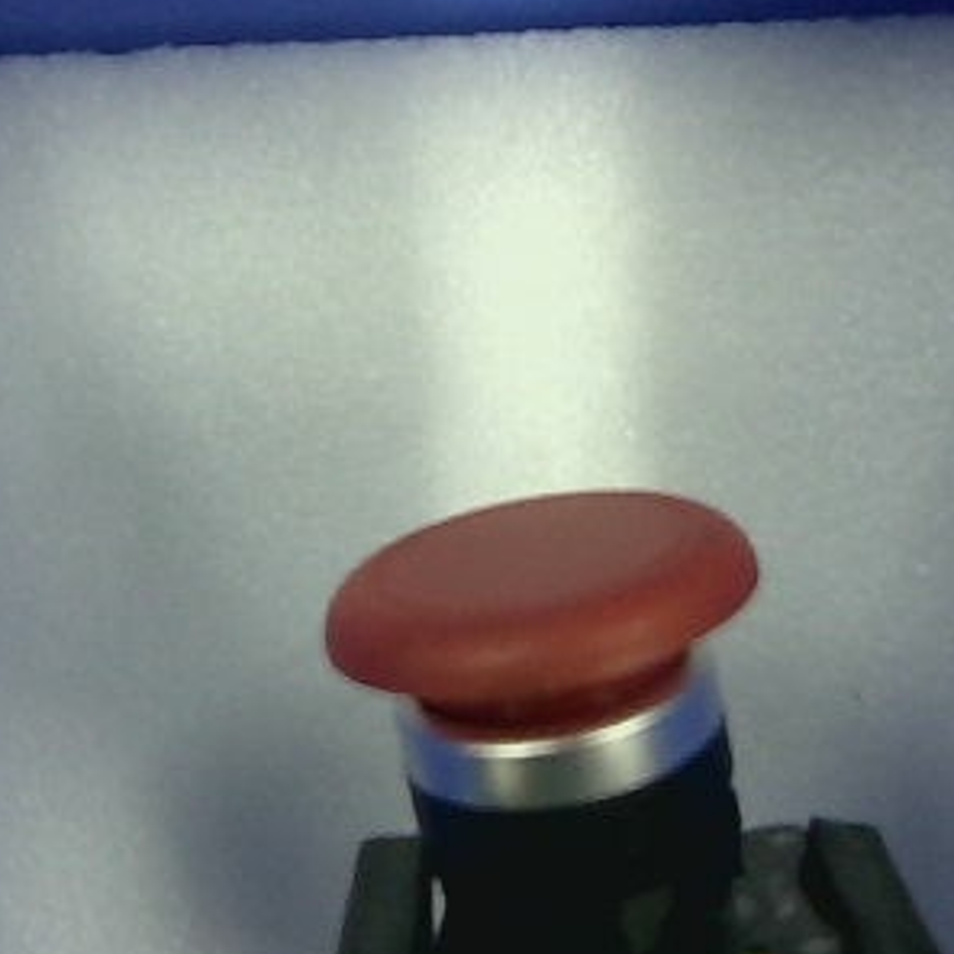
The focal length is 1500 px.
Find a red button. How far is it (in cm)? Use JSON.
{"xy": [552, 610], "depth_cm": 13.7}
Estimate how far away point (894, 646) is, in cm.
18.3
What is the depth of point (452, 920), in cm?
14.0
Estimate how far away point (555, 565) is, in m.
0.147
